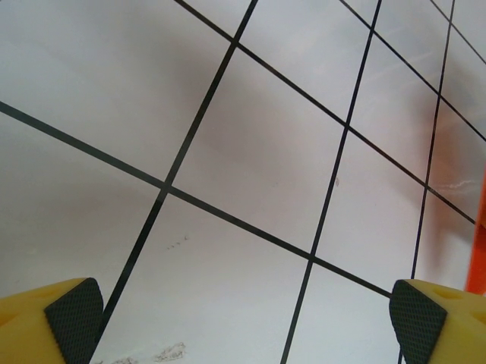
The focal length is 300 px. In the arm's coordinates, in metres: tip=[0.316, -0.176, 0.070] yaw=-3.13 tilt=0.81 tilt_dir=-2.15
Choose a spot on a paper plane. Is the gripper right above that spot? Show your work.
Paper plane: at (480, 251)
Where the gripper would land: (181, 273)
Error right in the image ≈ 0.278 m
Error up in the image ≈ 0.005 m
Image right, in the arm's axes = (cos(yaw), sin(yaw)) = (cos(-3.13), sin(-3.13)) = (-1.000, -0.012)
Image up, in the arm's axes = (-sin(yaw), cos(yaw)) = (0.012, -1.000)
Move = error right × image right + error up × image up = 0.278 × (-1.000, -0.012) + 0.005 × (0.012, -1.000) = (-0.278, -0.008) m
Target = tip + move = (0.316, -0.176) + (-0.278, -0.008) = (0.038, -0.184) m
Length of the move = √((-0.278)² + (-0.008)²) = 0.278 m
Lined up (within 0.02 m)? 0.278 ≥ 0.02, so no
